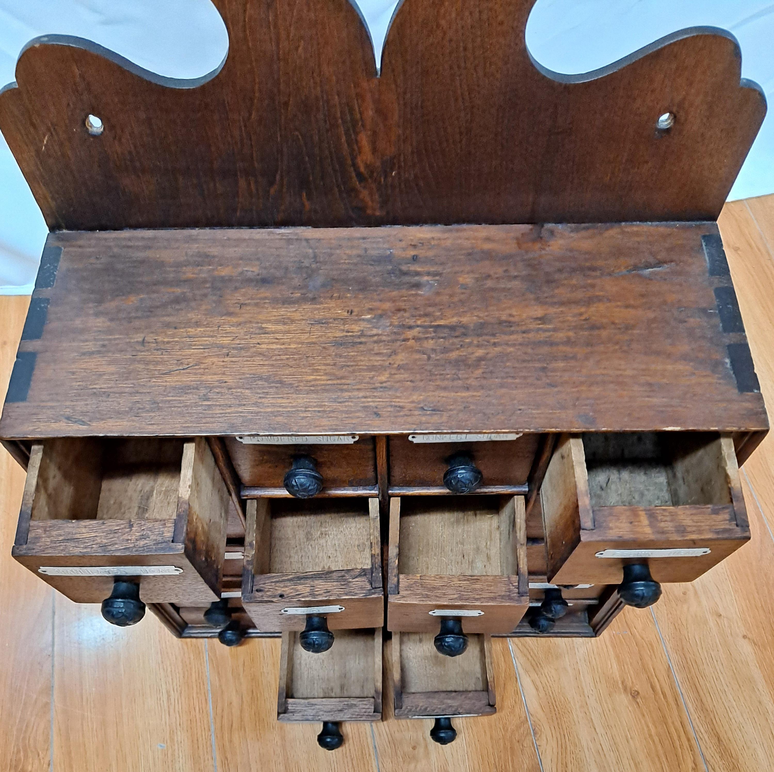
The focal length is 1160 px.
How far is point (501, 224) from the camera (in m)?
0.672
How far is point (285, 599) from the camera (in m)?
0.667
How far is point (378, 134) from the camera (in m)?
0.630
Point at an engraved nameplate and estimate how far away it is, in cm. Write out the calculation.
Location: (109, 570)
Opposite edges: (38, 570), (182, 570)
Size in the image = 182 - 38 = 144 px
Real size ~ 7.5 cm
Distance = focal length * real size / size in the image = 1160 * 7.5 / 144 = 60.4 cm
